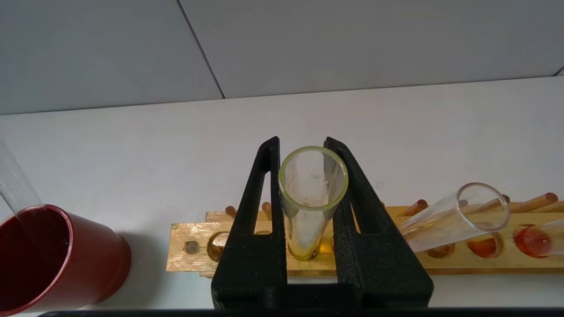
Could you check which is nearer to the camera, pixel (392, 291) or pixel (420, 123)?
Pixel (392, 291)
Could you check which is nearer to the camera, pixel (329, 256) or pixel (448, 299)?
Pixel (329, 256)
Could you check which is nearer to the camera, pixel (353, 60) or pixel (65, 216)?
Pixel (65, 216)
Could you check which is nearer to the camera, the dark red cup at (53, 259) or pixel (453, 111)?
The dark red cup at (53, 259)
How far off is the dark red cup at (53, 259) from pixel (453, 111)?
45.1 centimetres
